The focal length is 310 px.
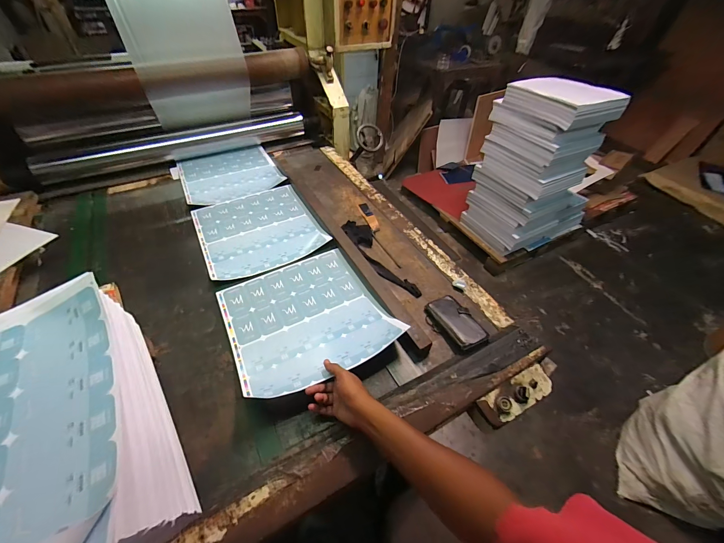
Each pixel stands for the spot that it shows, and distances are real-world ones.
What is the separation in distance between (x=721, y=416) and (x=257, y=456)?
1.385 meters

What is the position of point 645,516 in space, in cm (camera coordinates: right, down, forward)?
(101.9, 88.2, 110.3)

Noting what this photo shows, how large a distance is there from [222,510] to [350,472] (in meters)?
0.211

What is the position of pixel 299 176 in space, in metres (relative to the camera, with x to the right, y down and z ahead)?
(-0.243, -0.373, 1.202)

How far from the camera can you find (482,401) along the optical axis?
626 mm

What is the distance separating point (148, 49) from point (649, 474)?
2.321 m

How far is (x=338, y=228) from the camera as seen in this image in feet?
3.111

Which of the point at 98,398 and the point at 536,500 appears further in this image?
the point at 536,500

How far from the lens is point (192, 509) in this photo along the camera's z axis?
1.236 ft

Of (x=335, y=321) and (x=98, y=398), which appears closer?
(x=98, y=398)

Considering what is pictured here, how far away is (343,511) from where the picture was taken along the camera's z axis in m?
1.066

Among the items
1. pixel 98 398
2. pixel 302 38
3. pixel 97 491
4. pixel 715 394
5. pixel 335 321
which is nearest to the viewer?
pixel 97 491

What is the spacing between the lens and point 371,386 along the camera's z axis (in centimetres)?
65.2

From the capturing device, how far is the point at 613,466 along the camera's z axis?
3.931ft

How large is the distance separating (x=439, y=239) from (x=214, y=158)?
157.0 centimetres

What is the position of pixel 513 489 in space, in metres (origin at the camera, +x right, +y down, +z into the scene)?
(0.590, 0.848, 1.193)

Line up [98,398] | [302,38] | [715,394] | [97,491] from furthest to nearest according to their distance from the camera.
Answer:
[302,38] → [715,394] → [98,398] → [97,491]

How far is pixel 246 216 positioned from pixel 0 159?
33.98 inches

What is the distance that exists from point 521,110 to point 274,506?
6.130 feet

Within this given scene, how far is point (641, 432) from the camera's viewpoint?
118.7cm

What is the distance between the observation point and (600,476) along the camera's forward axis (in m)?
1.159

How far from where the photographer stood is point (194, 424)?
0.589 m

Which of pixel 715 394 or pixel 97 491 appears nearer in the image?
pixel 97 491
